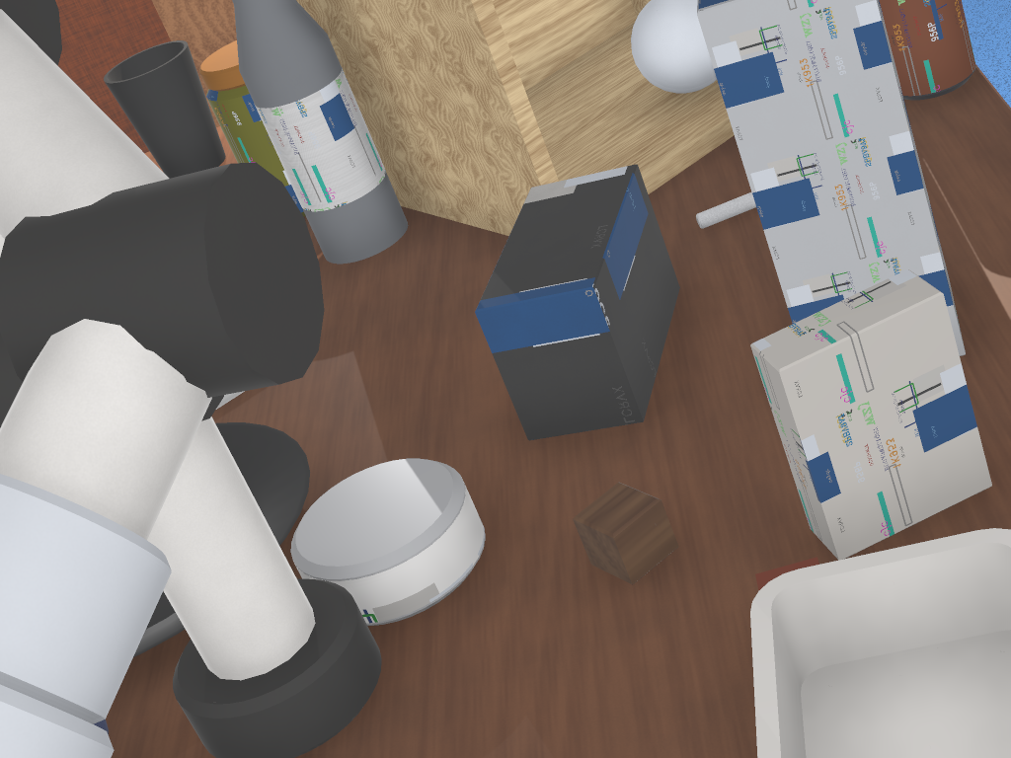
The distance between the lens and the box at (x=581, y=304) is 0.779 metres.
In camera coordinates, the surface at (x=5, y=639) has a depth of 0.423 metres.
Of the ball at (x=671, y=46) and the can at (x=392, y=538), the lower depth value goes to the can.
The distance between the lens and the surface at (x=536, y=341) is 0.796 metres.
